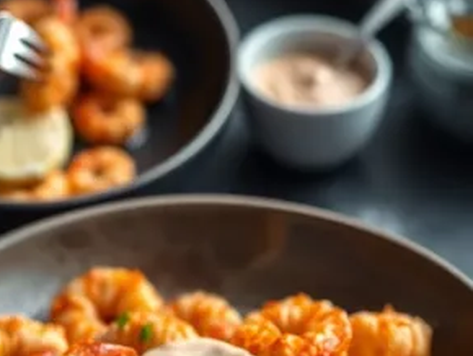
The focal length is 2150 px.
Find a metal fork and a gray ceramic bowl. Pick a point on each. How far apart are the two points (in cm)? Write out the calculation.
Metal fork: at (7, 43), depth ≈ 97.7 cm
Gray ceramic bowl: at (312, 121), depth ≈ 100.6 cm
Gap in the image plane ≈ 14.4 cm
Depth gap = 100.6 - 97.7 = 2.9 cm
Straight-line distance = sqrt(gap in the image plane^2 + depth gap^2) = sqrt(14.4^2 + 2.9^2) = 14.7 cm
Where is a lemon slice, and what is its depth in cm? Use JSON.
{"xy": [22, 147], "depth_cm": 102.6}
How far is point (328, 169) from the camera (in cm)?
103.7
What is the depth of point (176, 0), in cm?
109.9
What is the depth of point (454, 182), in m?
1.035
